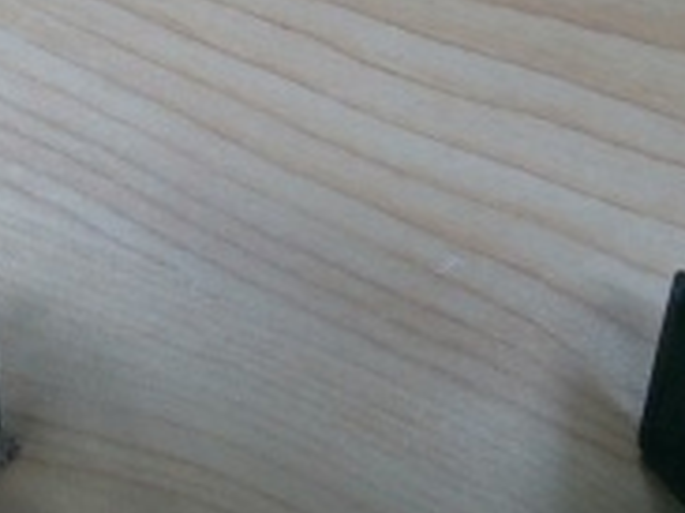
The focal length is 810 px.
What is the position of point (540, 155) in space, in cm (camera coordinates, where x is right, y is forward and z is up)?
(2.9, 12.7, 1.5)

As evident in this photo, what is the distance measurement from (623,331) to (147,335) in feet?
0.209

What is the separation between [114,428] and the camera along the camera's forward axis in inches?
3.90

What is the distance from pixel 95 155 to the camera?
0.388 feet

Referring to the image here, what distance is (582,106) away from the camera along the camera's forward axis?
13.2 cm

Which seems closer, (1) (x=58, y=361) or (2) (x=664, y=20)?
(1) (x=58, y=361)

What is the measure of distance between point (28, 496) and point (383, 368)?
1.87 inches

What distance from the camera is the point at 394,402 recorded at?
105 mm

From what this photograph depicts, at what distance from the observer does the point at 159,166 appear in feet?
0.389

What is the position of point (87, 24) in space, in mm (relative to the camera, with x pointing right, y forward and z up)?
(-42, 131, 38)

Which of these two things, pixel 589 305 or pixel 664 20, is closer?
pixel 589 305

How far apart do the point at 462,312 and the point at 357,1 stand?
0.058 m

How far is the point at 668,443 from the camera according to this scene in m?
0.100

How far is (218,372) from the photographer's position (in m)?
0.104

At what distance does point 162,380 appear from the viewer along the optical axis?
103 millimetres

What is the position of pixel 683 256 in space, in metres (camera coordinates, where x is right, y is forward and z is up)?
(0.047, 0.121, 0.000)

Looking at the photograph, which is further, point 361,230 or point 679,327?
point 361,230

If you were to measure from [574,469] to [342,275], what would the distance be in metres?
0.038

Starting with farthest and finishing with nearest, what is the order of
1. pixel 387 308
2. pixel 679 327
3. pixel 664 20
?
pixel 664 20
pixel 387 308
pixel 679 327

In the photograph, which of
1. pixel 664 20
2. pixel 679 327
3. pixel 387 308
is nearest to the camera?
pixel 679 327

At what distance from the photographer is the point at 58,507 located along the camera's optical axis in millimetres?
94

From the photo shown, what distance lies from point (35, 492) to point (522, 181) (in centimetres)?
8.0

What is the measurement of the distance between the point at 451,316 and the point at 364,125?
33 mm
